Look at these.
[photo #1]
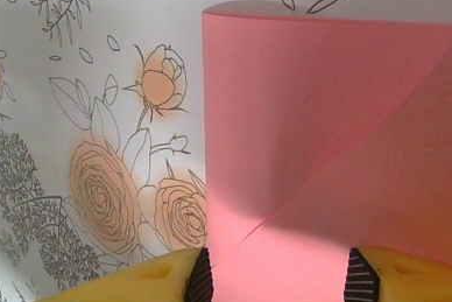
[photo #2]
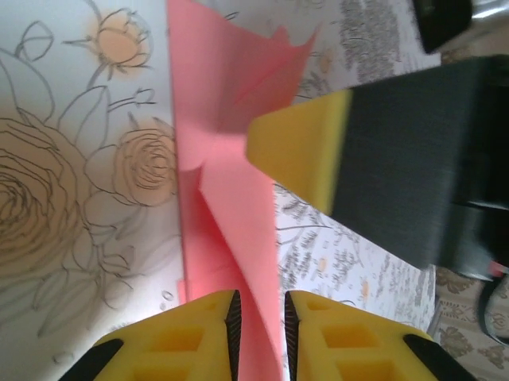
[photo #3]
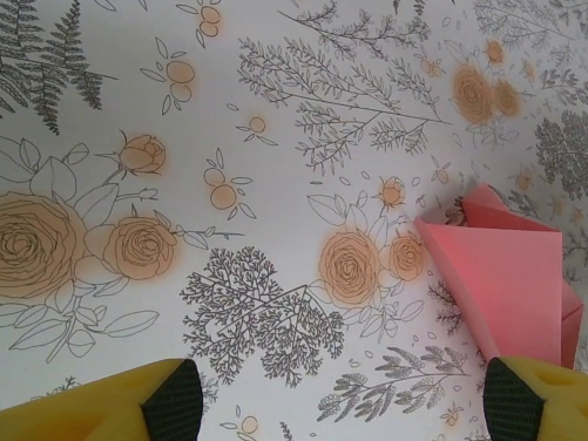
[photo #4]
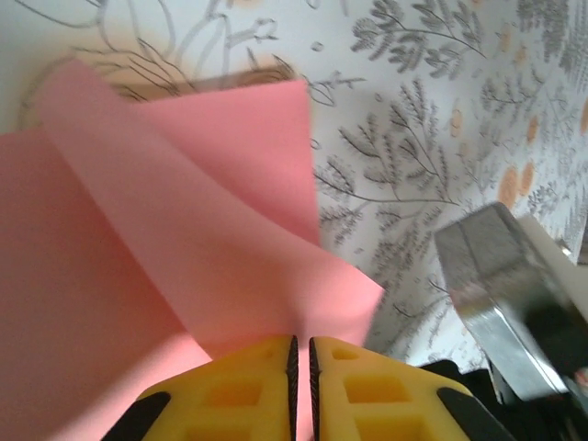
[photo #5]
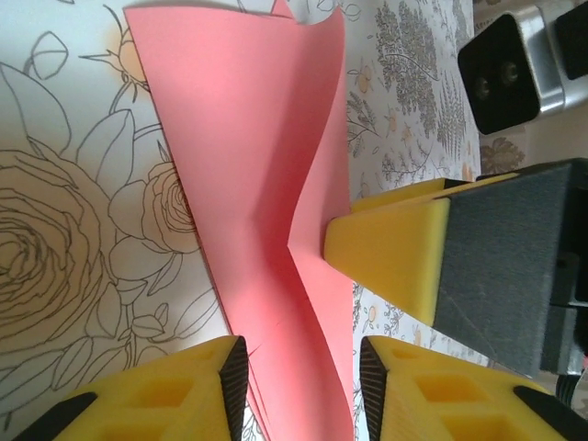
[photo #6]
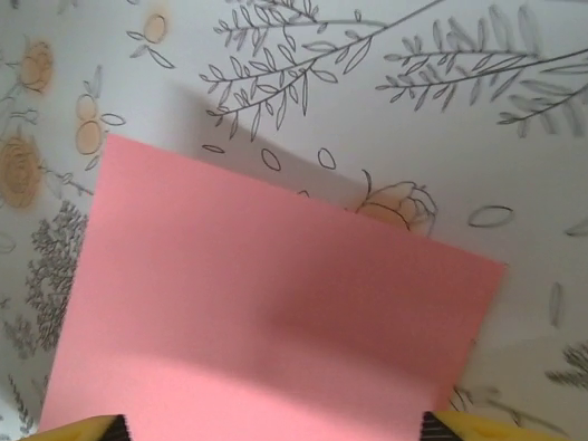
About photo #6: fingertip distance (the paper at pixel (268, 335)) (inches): 0.9
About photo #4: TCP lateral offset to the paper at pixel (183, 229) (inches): left by 1.1
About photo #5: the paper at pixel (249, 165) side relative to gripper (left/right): left
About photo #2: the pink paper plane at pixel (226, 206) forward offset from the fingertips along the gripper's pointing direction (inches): 1.8
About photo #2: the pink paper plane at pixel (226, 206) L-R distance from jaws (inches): left by 0.6
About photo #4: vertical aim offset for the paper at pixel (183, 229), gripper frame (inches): up by 1.3
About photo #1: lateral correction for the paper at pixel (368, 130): right
